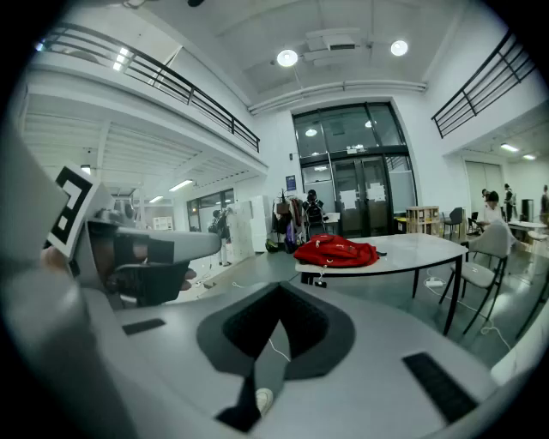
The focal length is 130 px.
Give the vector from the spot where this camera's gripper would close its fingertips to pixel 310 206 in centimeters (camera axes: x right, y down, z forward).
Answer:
(61.0, -29.1, 234.9)

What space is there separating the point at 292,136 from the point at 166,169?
3705mm

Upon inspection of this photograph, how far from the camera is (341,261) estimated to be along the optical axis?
2.160 ft

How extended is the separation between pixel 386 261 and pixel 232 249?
424.3 cm

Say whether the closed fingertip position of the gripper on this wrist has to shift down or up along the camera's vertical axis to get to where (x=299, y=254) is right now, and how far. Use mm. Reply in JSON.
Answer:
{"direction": "down", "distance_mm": 172}

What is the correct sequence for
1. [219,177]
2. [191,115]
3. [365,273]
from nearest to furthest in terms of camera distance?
[365,273]
[191,115]
[219,177]

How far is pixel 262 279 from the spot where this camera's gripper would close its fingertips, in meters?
2.261

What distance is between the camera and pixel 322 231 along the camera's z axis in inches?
94.71

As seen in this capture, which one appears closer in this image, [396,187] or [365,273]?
[365,273]

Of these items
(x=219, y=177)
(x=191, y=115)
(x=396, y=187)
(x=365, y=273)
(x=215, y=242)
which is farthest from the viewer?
(x=219, y=177)

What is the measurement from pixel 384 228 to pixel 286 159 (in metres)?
3.632

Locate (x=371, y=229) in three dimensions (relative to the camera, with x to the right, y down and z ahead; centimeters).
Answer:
(271.6, 32.1, 335.2)

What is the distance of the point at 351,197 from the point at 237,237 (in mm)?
3726

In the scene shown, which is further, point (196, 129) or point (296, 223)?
point (296, 223)

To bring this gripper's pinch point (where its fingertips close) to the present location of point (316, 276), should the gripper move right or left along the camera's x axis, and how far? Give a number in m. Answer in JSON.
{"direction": "right", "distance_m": 0.205}

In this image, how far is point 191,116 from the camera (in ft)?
4.772

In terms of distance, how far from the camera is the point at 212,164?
3140mm

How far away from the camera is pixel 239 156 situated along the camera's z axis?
2.730 m

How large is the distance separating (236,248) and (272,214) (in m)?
1.659

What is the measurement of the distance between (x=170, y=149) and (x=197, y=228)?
448.6 centimetres

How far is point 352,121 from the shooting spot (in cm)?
328.6

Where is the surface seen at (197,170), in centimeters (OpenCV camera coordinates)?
(-238.7, -140.9, 328.1)

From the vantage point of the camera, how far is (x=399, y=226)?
292.2 centimetres

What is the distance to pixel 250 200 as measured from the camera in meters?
3.856

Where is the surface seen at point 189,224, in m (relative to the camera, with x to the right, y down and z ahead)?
(-4.682, 0.296, 5.906)

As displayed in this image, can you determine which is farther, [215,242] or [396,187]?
[396,187]

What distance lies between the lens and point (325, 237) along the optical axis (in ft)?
2.709
